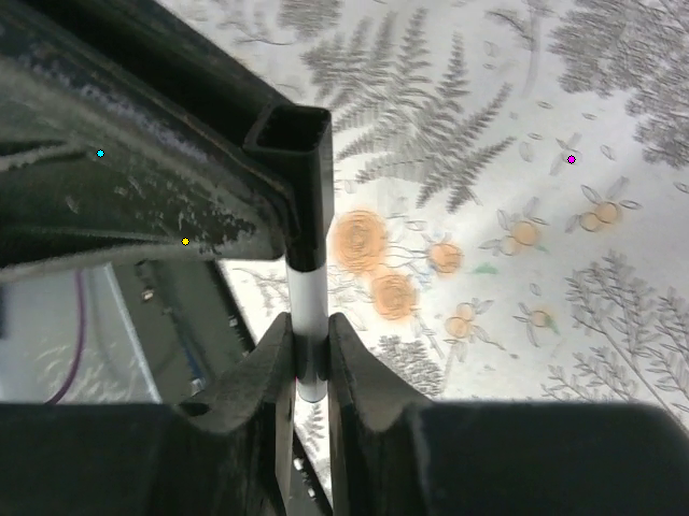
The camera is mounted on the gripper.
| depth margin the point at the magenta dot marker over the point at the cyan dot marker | 15.9 cm |
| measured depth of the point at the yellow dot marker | 8.2 cm |
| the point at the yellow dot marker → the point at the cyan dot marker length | 2.0 cm |
